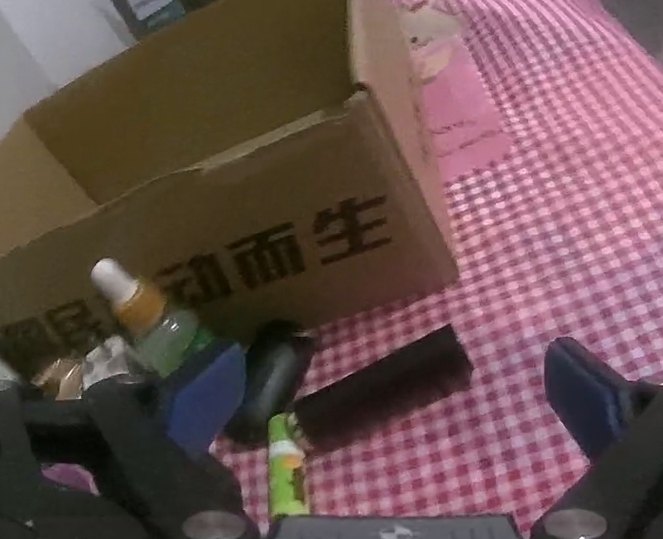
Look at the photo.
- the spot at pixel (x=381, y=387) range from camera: 0.251 m
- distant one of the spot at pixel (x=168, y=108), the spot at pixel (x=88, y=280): The spot at pixel (x=168, y=108)
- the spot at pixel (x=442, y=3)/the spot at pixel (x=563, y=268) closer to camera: The spot at pixel (x=563, y=268)
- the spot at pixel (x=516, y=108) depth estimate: 0.360 m
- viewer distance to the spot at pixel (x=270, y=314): 0.307 m
